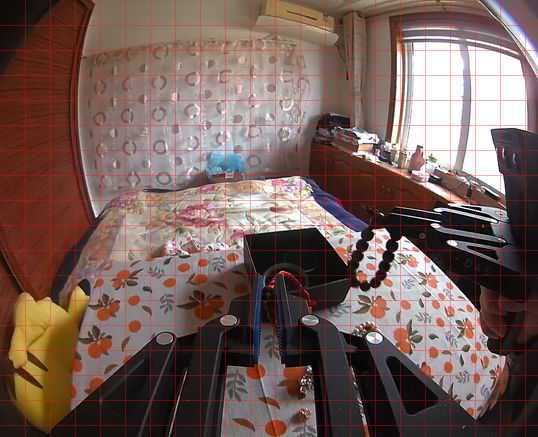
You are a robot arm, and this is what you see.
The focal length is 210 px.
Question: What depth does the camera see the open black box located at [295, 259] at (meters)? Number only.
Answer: 0.353

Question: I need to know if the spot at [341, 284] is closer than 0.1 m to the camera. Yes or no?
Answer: No

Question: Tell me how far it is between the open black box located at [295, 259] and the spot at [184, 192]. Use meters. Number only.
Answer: 1.151

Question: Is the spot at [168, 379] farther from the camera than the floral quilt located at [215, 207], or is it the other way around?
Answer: floral quilt located at [215, 207]

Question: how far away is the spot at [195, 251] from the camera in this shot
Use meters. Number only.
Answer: 0.736

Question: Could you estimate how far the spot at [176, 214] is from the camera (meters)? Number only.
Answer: 1.069

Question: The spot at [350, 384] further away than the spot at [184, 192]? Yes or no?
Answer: No

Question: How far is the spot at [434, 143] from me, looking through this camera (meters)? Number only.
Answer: 1.293

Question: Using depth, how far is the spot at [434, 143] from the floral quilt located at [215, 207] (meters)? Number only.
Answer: 1.914

